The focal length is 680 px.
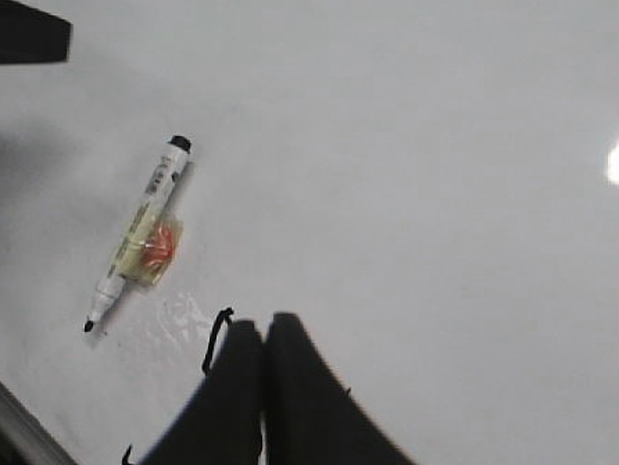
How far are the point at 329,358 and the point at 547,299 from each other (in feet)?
0.380

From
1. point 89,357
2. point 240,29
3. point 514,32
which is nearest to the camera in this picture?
point 514,32

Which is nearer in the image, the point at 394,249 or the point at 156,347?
the point at 394,249

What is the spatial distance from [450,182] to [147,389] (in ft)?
0.701

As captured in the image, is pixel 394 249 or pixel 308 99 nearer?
pixel 394 249

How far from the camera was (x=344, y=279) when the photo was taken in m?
0.386

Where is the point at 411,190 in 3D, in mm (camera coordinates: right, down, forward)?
(58, -24, 388)

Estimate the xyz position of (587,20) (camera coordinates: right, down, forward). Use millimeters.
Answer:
(153, -118, 381)

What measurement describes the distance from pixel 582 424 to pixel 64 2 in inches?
18.32

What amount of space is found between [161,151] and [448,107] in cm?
19.2

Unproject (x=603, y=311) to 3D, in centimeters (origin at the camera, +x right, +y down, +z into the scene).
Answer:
(13.9, 3.7, 33.8)

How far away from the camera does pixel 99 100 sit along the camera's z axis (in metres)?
0.486

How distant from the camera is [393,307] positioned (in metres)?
0.373

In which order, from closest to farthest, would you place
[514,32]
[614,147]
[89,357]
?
[614,147] → [514,32] → [89,357]

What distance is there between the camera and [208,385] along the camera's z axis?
0.297 ft

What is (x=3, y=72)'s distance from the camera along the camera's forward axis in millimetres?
523

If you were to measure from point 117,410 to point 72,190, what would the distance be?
156 mm

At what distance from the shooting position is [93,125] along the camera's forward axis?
0.481 meters

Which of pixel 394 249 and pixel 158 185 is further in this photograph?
pixel 158 185

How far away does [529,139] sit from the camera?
1.225 ft

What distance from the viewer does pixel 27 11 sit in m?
0.327

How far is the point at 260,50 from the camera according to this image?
45.1cm

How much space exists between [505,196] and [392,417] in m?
0.129
